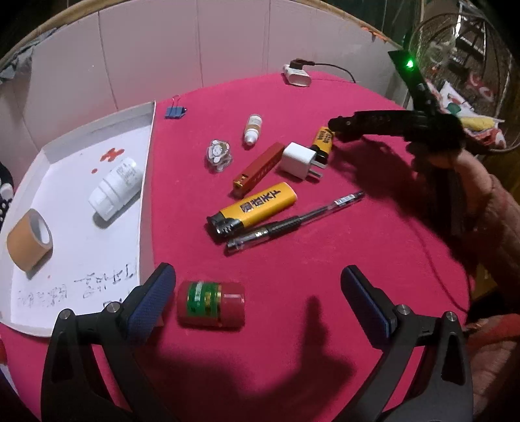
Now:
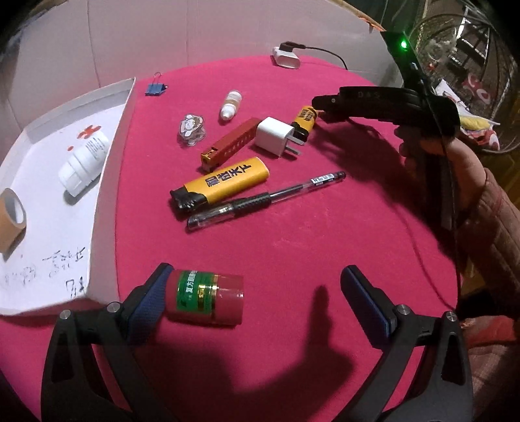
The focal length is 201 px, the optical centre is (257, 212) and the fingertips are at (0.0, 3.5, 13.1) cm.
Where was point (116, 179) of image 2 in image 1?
[149, 204]
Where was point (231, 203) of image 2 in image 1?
[265, 227]
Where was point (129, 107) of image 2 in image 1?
[154, 131]
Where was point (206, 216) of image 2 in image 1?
[243, 240]
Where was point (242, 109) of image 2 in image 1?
[263, 133]
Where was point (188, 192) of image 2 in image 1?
[224, 217]
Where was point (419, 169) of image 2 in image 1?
[429, 183]
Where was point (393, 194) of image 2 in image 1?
[406, 209]
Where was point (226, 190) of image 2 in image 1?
[259, 215]
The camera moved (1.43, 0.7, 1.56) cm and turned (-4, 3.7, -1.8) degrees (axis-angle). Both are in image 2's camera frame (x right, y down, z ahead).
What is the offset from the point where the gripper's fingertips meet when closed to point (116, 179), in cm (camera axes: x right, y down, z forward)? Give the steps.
Same point in image 1: (149, 204)
Lens distortion: too large to triangulate
Depth by eye ≈ 13.8 cm
Right of the camera ≈ -12.0 cm
Down from the camera ≈ -2.8 cm
Offset = (right, down, depth) − fingertips = (-12.0, -2.8, 13.8) − (0.0, 3.5, 13.1) = (-12.0, -6.3, 0.7) cm
Between the fingers? no
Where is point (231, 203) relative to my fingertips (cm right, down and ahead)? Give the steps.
Same point in image 1: (265, 227)
Lens distortion: small
Corrected for the turn = (265, 227) rotated by (4, -3.7, 1.8) degrees = (252, 213)
Shift in x = 252 − 231 = 21 px
Pixels from centre = 252 − 257 = -5 px
Depth = (focal length × move right − pixels from centre × move ahead) ÷ shift = (201 × 1.43 − (-5) × 1.56) ÷ 21 = (287.43 − (-7.8)) ÷ 21 = 295.23 ÷ 21 = 14.1 cm
Right of the camera = (x − centre x) × depth ÷ focal length = (231 − 257) × 14.1 ÷ 201 = -1.8 cm
Down from the camera = (y − centre y) × depth ÷ focal length = (203 − 212) × 14.1 ÷ 201 = -0.6 cm
Offset = (right, down, depth) − fingertips = (-1.8, -0.6, 14.1) − (0.0, 3.5, 13.1) = (-1.8, -4.1, 1.0) cm
Between the fingers? no
